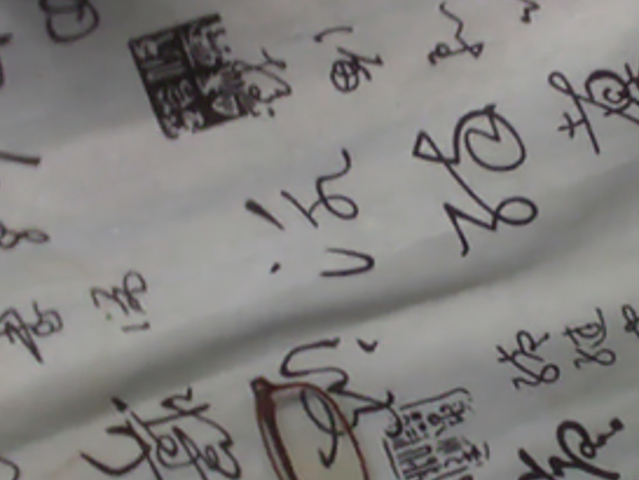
**What's the camera's distance to point [300, 277]?**
0.329 metres.

**Find the real distance, not the image one, between point [492, 467] and point [300, 277].**
0.087 metres.

**Could you tell me how far apart point [57, 364] and point [115, 471] really are?**
0.038 metres.

**Depth of point [242, 190] from the viewer?**
0.331 metres.

**What is the distance between the camera and point [389, 223]?**
0.328 metres.

